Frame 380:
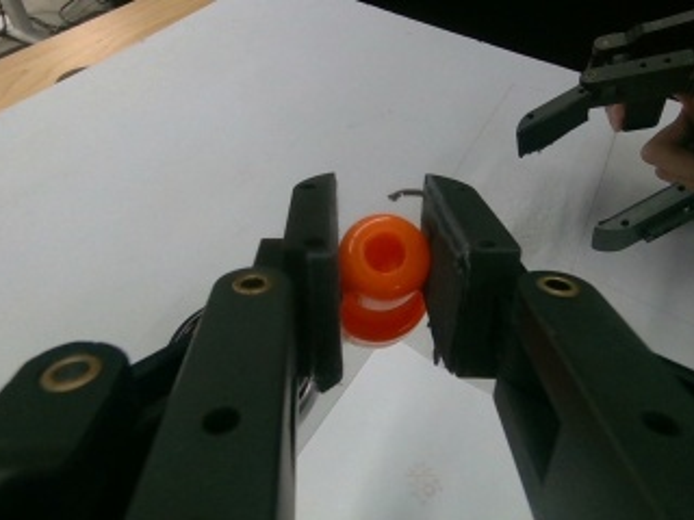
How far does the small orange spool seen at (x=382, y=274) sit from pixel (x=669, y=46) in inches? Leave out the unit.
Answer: 9.0
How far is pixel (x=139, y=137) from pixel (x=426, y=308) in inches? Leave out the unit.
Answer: 11.1
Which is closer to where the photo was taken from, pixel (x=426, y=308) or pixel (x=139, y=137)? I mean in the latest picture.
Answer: pixel (x=426, y=308)
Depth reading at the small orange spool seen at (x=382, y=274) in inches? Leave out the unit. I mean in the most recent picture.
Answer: 4.0
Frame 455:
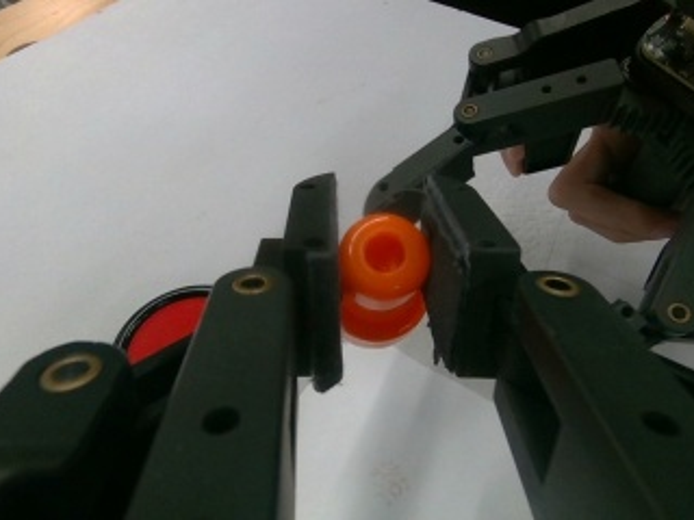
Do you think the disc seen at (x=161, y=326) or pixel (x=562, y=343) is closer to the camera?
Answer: pixel (x=562, y=343)
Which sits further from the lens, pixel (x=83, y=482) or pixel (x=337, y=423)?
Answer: pixel (x=337, y=423)
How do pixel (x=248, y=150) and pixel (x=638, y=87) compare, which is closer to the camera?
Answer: pixel (x=638, y=87)
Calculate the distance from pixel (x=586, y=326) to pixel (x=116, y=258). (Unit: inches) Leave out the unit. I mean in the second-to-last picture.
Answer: 9.8
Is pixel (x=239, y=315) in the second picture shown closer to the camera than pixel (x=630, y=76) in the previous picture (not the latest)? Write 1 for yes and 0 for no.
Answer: 1
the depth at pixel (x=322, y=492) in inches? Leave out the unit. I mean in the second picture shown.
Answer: 7.1
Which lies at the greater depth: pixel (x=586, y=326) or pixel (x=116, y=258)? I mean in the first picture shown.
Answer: pixel (x=116, y=258)
